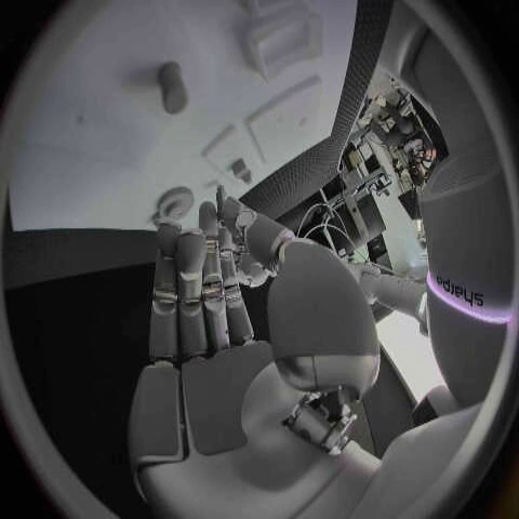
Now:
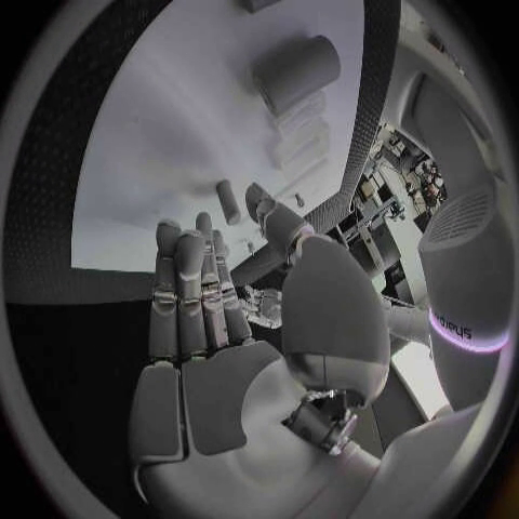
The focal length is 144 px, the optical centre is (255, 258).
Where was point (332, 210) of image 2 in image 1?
[320, 163]
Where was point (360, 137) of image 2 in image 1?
[358, 68]
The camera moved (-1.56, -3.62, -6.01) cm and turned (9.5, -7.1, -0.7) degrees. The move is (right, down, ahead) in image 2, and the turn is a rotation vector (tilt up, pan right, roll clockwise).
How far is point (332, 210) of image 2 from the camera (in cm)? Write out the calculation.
Same point in image 1: (320, 163)
Lens distortion: too large to triangulate
Depth by eye ≈ 45.1 cm
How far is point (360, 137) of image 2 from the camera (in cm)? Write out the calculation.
Same point in image 1: (358, 68)
Lens distortion: too large to triangulate
Depth by eye ≈ 18.6 cm
